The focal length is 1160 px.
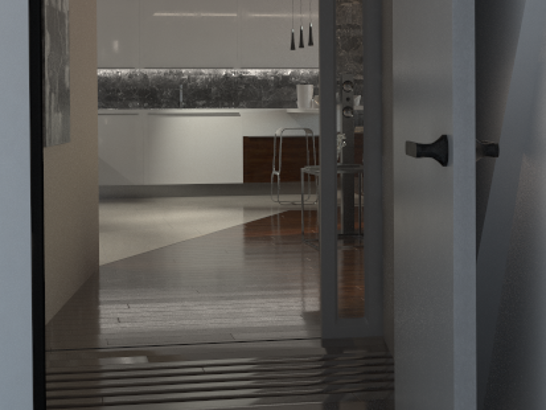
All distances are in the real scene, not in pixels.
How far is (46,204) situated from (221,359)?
1350mm

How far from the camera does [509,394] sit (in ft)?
8.22

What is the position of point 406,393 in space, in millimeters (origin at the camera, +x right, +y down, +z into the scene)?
(320, 450, 2828)

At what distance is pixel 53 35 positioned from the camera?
18.6 feet

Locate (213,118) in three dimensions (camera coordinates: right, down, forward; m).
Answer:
(-0.68, -0.99, 13.22)

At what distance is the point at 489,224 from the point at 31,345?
1.16 meters

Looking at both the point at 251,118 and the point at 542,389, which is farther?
the point at 251,118

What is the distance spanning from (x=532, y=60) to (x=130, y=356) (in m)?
3.10

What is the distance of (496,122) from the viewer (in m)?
2.31

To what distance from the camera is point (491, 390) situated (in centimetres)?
272

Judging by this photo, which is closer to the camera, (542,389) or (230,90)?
(542,389)

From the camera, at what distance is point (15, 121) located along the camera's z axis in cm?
279

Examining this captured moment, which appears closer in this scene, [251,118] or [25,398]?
[25,398]

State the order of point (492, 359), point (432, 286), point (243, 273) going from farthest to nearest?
point (243, 273)
point (492, 359)
point (432, 286)

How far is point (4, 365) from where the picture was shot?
9.31ft

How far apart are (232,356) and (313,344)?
42 cm

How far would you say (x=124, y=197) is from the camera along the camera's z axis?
13.2 metres

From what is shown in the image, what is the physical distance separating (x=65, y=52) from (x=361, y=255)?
1.95 m

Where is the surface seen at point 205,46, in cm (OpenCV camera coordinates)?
(-78, -185, 1348)

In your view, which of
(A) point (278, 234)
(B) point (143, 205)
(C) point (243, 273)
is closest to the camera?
(C) point (243, 273)

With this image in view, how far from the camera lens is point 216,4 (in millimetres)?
13470

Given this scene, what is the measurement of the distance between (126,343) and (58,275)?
0.97 meters

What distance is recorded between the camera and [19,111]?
110 inches
